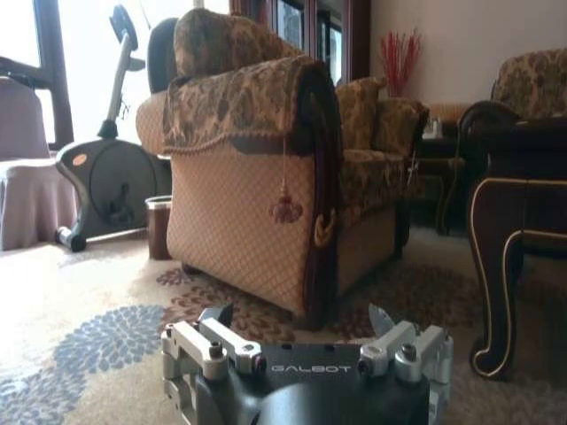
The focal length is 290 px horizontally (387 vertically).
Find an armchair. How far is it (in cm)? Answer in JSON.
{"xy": [284, 214], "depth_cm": 77.8}
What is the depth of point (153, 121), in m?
1.21
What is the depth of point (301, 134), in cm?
83.0
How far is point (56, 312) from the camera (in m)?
1.12
